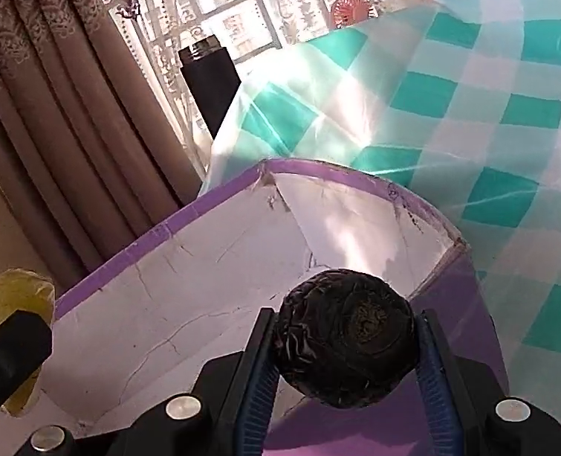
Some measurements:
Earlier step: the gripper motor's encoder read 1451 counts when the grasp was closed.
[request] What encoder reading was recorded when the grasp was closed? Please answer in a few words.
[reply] 1451 counts
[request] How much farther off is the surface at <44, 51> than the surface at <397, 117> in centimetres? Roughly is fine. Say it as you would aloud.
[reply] Twenty-eight centimetres
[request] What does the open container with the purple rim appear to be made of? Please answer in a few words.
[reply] Cardboard or stiff paper
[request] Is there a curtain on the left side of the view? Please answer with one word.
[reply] Yes
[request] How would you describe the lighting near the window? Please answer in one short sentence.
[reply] Bright daylight comes in through the window at the top of the view.
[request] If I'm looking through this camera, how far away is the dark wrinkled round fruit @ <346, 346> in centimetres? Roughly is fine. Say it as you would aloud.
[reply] Eleven centimetres
